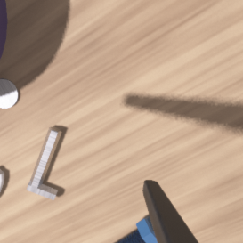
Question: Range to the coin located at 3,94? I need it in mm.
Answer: About 186 millimeters.

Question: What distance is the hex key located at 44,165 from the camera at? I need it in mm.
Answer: The camera is 195 millimeters from the hex key located at 44,165.

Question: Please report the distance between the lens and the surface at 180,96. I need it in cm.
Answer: Roughly 19.4 centimeters.

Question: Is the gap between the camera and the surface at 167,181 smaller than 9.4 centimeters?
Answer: No

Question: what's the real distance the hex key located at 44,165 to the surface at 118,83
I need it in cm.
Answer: Roughly 6.8 centimeters.

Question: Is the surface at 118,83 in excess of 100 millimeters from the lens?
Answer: Yes

